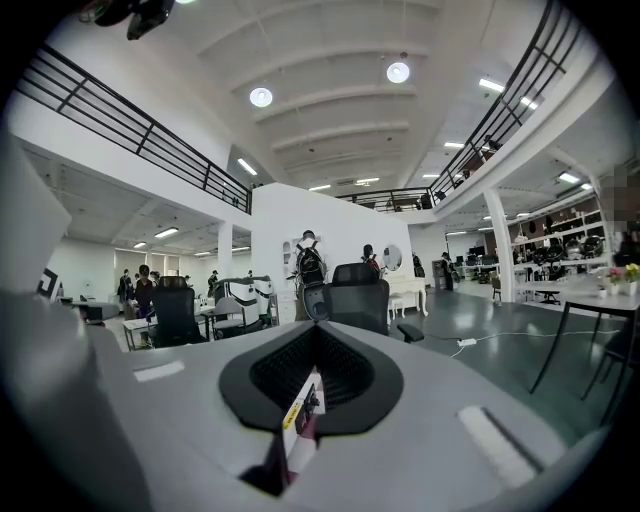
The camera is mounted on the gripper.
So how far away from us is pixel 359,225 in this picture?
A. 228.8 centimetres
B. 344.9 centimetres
B
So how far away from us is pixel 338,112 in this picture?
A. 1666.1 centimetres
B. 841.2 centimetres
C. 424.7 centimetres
C
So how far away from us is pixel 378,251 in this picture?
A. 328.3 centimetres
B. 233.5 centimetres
A
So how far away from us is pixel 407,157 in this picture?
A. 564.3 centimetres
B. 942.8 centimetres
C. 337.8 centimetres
A
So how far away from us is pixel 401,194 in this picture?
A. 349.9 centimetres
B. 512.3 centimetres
B
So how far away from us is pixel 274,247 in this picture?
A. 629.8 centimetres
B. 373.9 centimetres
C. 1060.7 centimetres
B
